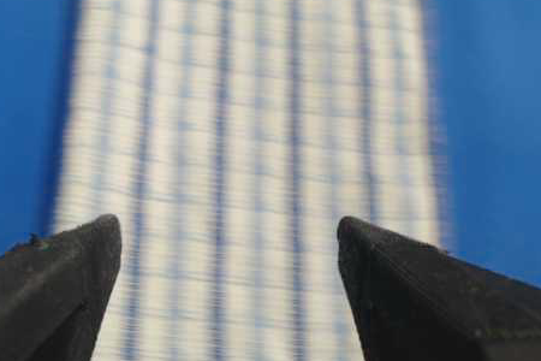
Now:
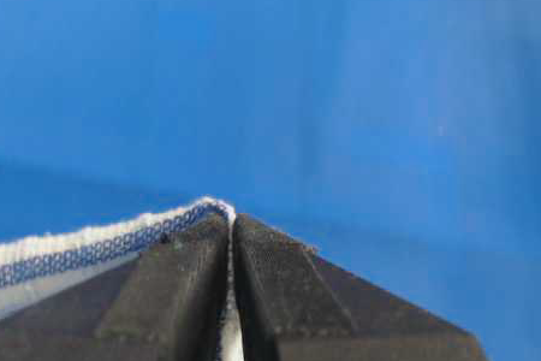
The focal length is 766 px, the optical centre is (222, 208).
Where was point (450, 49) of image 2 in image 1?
out of view
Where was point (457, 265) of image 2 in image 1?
out of view
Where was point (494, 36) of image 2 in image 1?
out of view
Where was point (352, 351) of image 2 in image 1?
on the gripper
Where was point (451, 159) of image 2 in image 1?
out of view
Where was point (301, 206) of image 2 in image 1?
out of view
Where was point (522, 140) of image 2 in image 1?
out of view
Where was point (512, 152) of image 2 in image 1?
out of view
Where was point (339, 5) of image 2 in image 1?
out of view
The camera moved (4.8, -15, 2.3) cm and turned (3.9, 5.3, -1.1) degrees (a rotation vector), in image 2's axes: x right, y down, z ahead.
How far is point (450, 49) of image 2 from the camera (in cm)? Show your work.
In image 1: out of view, so can't triangulate
Depth by eye ≈ 41.1 cm
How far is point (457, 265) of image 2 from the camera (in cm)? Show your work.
In image 1: out of view, so can't triangulate
Depth by eye ≈ 35.6 cm
